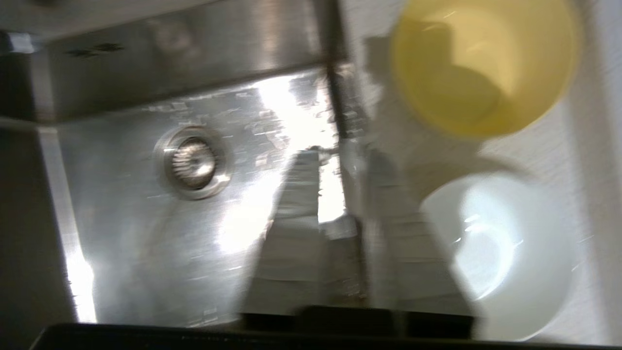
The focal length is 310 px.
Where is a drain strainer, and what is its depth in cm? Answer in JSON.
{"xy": [191, 151], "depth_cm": 50.2}
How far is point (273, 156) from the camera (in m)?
0.488
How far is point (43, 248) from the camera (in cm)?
48.6
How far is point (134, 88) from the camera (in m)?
0.447
